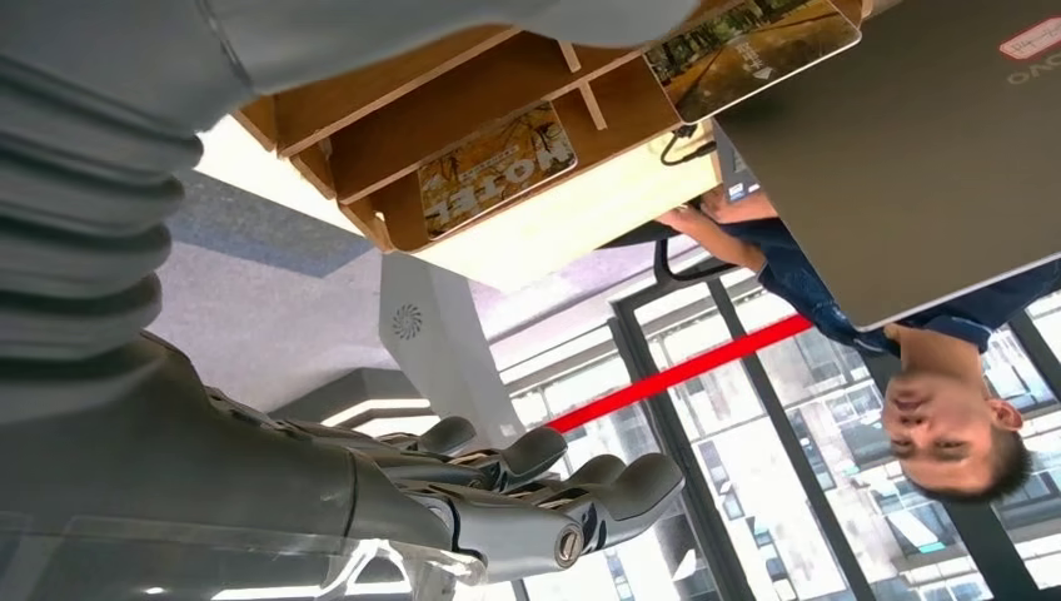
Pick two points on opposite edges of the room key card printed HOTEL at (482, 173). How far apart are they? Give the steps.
Actual size ~ 5.5 cm
Edge pixels: (422, 205), (565, 130)
Size in the image = sqrt((565 - 422)**2 + (205 - 130)**2) = 161 px
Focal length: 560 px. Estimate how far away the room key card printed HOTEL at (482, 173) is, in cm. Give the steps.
Depth = focal length * actual size / size in the image = 560 * 5.5 / 161 = 19.1 cm
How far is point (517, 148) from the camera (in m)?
0.189
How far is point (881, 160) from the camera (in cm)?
36.6
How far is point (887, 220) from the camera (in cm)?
33.8
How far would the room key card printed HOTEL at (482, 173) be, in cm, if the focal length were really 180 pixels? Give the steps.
Depth = focal length * actual size / size in the image = 180 * 5.5 / 161 = 6.1 cm
